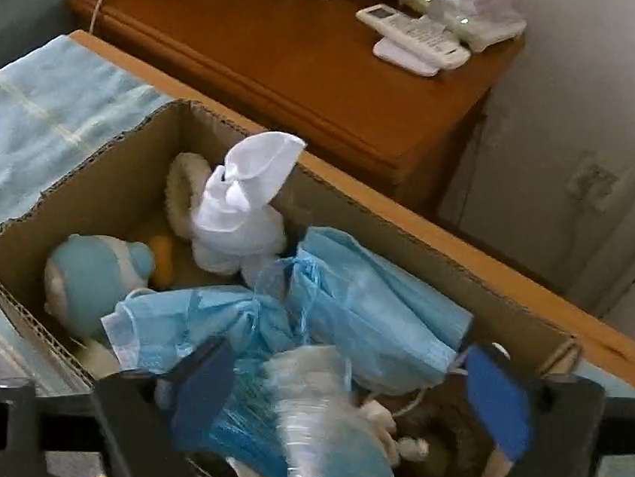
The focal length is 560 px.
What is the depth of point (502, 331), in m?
0.241
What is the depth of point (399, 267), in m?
0.253
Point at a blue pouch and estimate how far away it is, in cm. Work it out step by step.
Pixel: (399, 331)
Endpoints: (290, 269), (447, 368)
Span in pixels = sqrt((447 - 290)^2 + (368 - 269)^2) = 186 px
Physical span: about 8.0 cm
Distance from the camera = focal length * physical span / span in pixels = 560 * 8.0 / 186 = 24.1 cm
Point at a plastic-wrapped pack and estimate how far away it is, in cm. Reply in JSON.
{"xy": [335, 457], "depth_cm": 17.4}
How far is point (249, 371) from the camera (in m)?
0.224
